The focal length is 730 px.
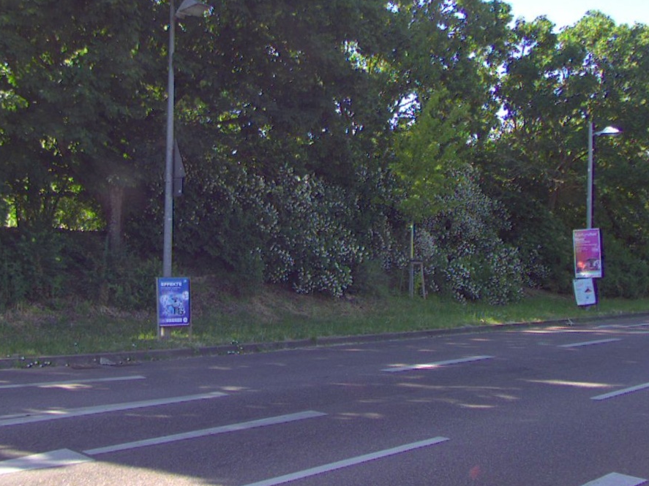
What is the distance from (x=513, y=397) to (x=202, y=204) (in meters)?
12.1

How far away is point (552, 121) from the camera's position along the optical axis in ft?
121

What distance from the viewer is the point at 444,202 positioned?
23.4 metres

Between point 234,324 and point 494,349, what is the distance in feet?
17.3

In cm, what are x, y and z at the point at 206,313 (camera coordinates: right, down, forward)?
(-266, 153, 1634)

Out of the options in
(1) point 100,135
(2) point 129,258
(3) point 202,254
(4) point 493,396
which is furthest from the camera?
(3) point 202,254

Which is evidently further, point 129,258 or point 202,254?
point 202,254

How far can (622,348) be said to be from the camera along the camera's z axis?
1501cm

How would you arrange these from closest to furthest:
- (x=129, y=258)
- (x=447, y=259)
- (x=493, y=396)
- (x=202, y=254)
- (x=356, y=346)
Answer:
1. (x=493, y=396)
2. (x=356, y=346)
3. (x=129, y=258)
4. (x=202, y=254)
5. (x=447, y=259)

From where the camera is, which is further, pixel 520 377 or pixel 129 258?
pixel 129 258

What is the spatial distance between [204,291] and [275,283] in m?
3.06

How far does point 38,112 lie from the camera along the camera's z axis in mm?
13160

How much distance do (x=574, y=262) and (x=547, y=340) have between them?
16.0 m

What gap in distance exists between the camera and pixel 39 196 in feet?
59.4

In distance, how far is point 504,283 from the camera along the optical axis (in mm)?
25855

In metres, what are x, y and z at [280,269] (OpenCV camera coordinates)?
(-1.23, 0.70, 20.19)

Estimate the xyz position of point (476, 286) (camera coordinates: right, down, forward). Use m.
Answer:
(4.77, 1.36, 24.76)

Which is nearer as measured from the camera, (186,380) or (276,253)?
(186,380)

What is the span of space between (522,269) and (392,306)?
8.91m

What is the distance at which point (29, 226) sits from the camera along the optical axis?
15.6 meters

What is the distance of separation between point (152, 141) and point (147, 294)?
130 inches

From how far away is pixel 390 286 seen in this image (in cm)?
2370

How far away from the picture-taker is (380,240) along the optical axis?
2544 centimetres
